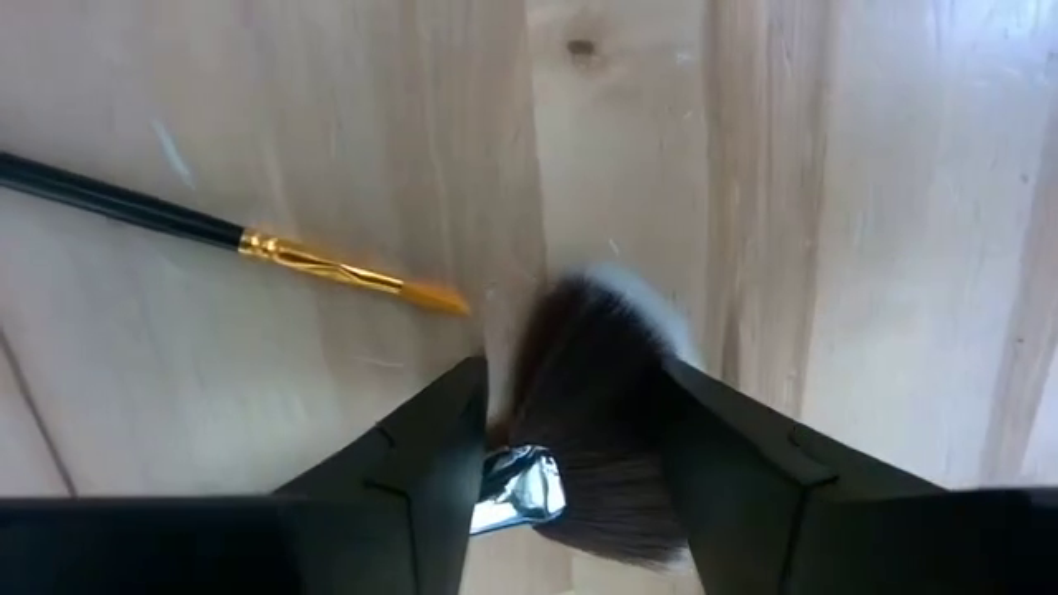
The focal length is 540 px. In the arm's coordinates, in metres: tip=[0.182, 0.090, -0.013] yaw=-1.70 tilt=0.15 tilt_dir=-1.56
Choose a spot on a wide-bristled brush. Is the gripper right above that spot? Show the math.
Wide-bristled brush: pixel (604, 329)
Spot straight below the gripper: (577, 386)
Error right in the image ≈ 0.004 m
Error up in the image ≈ 0.013 m
Image right, in the arm's axes = (cos(yaw), sin(yaw)) = (cos(-1.70), sin(-1.70)) = (-0.129, -0.992)
Image up, in the arm's axes = (-sin(yaw), cos(yaw)) = (0.992, -0.129)
Move = error right × image right + error up × image up = 0.004 × (-0.129, -0.992) + 0.013 × (0.992, -0.129) = (0.012, -0.006) m
Goal = tip + move = (0.182, 0.090) + (0.012, -0.006) = (0.194, 0.084) m
Distance to move = √(0.012² + (-0.006)²) = 0.013 m
Lined up (within 0.02 m)? 0.013 < 0.02, so yes
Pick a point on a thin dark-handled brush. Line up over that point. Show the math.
Thin dark-handled brush: pixel (35, 179)
Spot straight below the gripper: (577, 386)
Error right in the image ≈ -0.085 m
Error up in the image ≈ 0.043 m
Image right, in the arm's axes = (cos(yaw), sin(yaw)) = (cos(-1.70), sin(-1.70)) = (-0.129, -0.992)
Image up, in the arm's axes = (-sin(yaw), cos(yaw)) = (0.992, -0.129)
Move = error right × image right + error up × image up = -0.085 × (-0.129, -0.992) + 0.043 × (0.992, -0.129) = (0.054, 0.079) m
Goal = tip + move = (0.182, 0.090) + (0.054, 0.079) = (0.236, 0.169) m
Distance to move = √(0.054² + 0.079²) = 0.096 m
Lined up already (within 0.02 m)? 0.096 ≥ 0.02, so no
